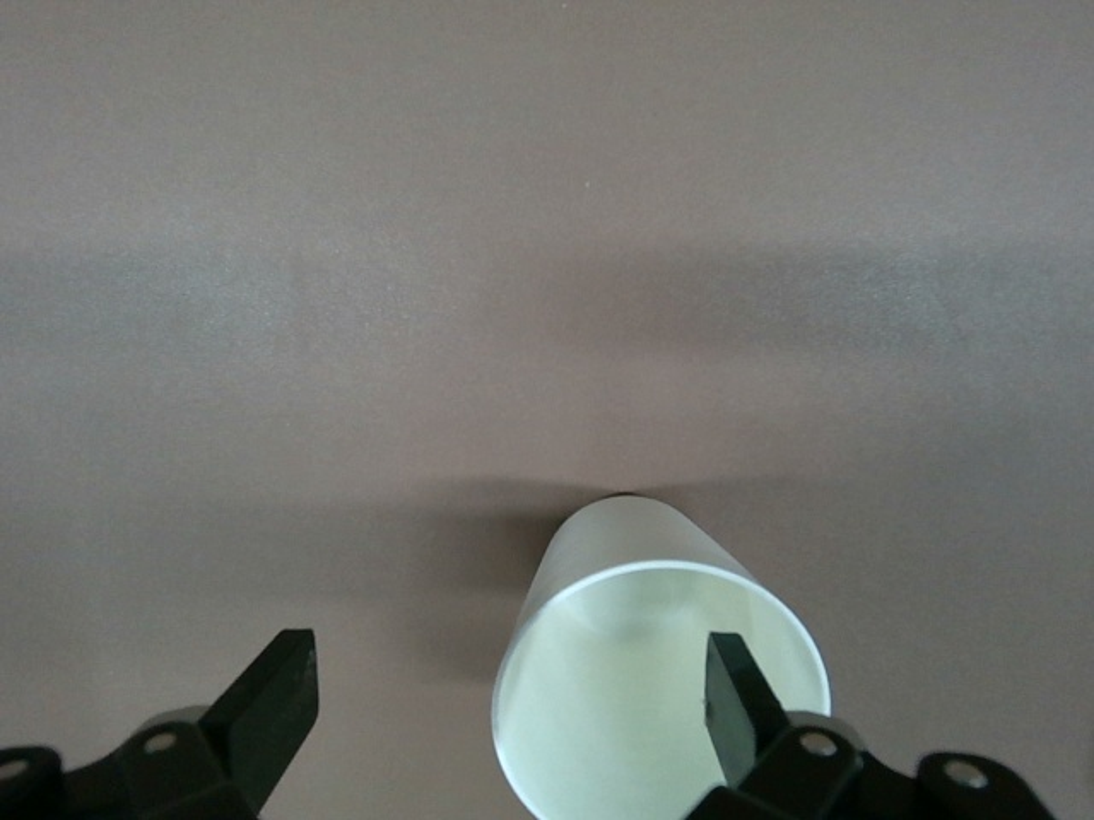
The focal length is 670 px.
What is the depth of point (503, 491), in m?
0.23
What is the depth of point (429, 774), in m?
0.25
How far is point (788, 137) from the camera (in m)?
0.21
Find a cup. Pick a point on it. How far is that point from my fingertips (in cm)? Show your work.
Where the fingertips would meet: at (510, 667), depth: about 16.4 cm
Cup: at (602, 738), depth: about 18.8 cm
Ahead = object depth - fingertip depth = 18.8 - 16.4 = 2.4 cm
Right of the fingertips: about 2.5 cm
Down from the fingertips: about 2.9 cm
Straight-line distance = sqrt(ahead^2 + right^2 + down^2) = sqrt(2.4^2 + 2.5^2 + 2.9^2) = 4.5 cm
